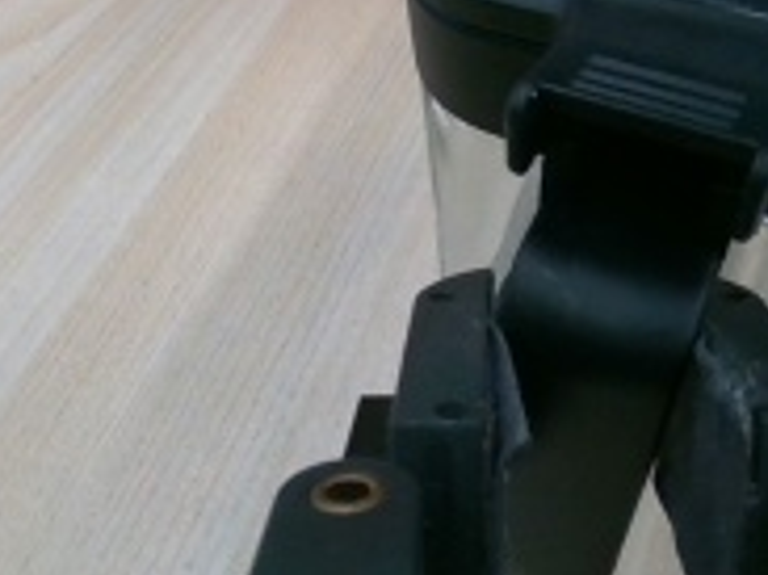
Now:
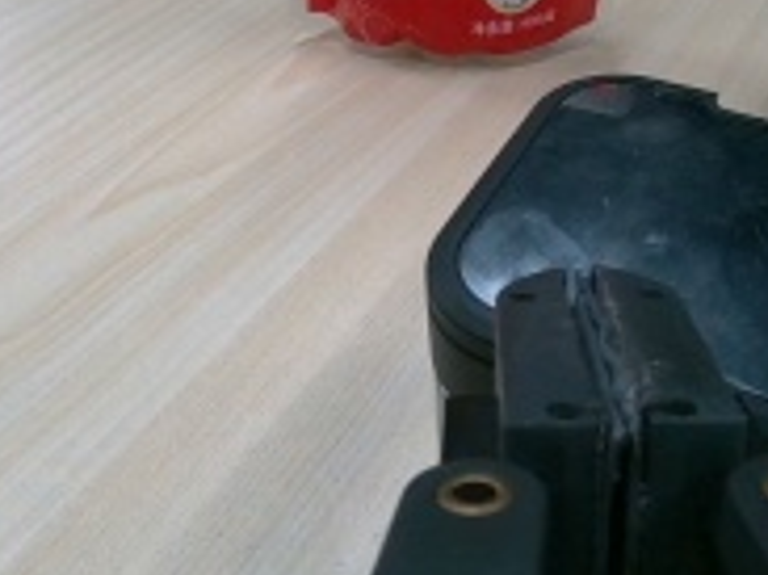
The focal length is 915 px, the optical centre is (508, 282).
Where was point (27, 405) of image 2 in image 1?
out of view
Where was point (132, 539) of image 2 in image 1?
[38, 517]
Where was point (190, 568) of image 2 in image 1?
[124, 541]
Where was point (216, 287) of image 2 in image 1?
[88, 173]
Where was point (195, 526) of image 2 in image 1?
[119, 485]
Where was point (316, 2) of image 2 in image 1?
out of view
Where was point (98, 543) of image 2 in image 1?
out of view
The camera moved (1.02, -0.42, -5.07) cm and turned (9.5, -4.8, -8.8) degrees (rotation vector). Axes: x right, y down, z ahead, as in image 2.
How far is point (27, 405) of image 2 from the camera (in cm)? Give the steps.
Match in image 1: out of view, so can't triangulate
Depth: about 22.5 cm
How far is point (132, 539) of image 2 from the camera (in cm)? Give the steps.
Match in image 1: (38, 517)
Lens distortion: small
With the camera's turn undone = (38, 517) rotated by (-9.5, 4.8, 8.8) degrees = (68, 602)
Parallax in x = 68 - 132 = -64 px
Pixels from centre = 68 - 508 = -440 px
Depth = (focal length * move right - pixels from centre * move ahead) / parallax = (915 * 1.02 - (-440) * (-5.07)) / (-64) = (933.3 - 2230.8) / (-64) = -1297.5 / (-64) = 20.3 cm
